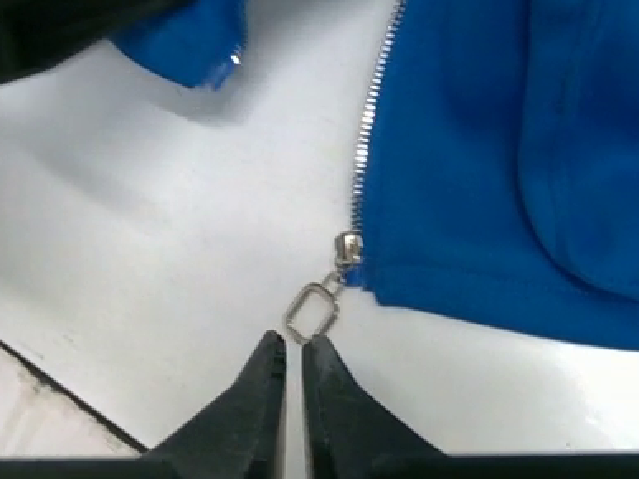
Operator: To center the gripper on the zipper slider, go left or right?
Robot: right
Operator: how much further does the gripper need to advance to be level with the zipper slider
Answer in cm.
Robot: 6.8
